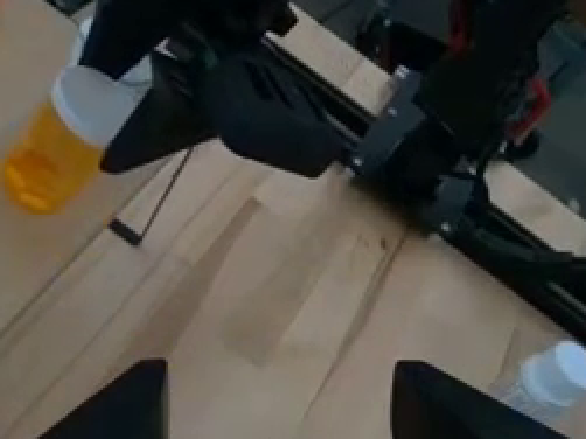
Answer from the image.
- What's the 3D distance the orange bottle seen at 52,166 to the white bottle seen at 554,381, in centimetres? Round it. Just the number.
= 43
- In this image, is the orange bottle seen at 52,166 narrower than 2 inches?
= yep
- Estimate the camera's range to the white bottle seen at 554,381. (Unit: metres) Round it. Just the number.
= 0.59
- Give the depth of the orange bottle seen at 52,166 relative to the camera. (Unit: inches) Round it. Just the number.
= 15
